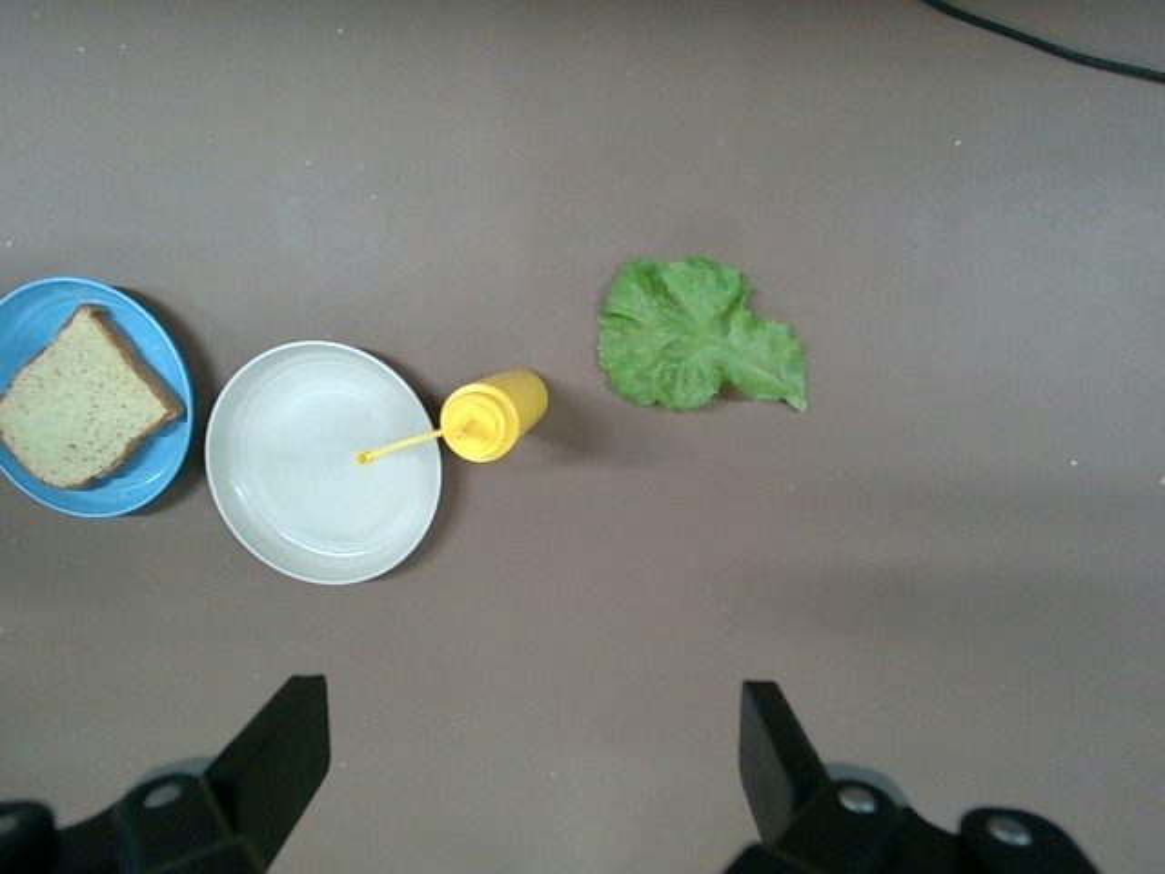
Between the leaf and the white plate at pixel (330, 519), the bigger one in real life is the white plate.
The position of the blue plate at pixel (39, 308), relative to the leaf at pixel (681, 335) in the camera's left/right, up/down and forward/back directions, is 52.3 centimetres to the left, 3.1 centimetres up and 5.3 centimetres forward.
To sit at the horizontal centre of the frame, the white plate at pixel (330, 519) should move right.
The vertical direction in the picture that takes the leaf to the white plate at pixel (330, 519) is down.
